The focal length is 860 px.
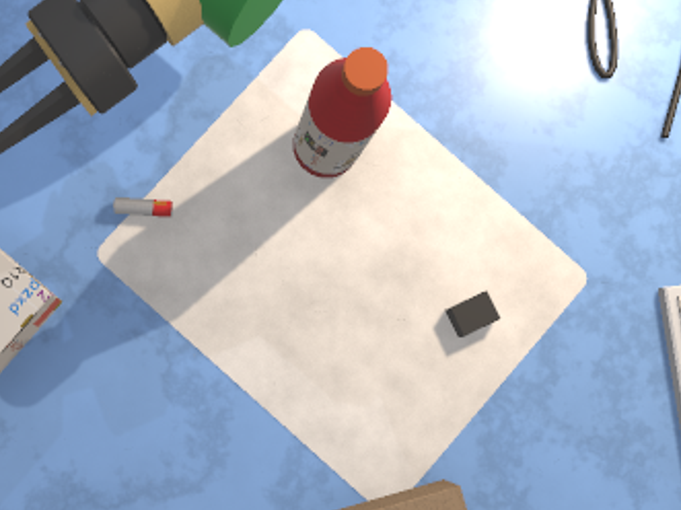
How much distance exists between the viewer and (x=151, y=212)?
0.742 metres

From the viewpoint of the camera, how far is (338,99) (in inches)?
24.82

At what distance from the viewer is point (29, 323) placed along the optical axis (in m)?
0.678

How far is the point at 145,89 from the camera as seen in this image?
770mm

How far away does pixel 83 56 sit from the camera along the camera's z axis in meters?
0.623

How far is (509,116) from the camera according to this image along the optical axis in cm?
82.1
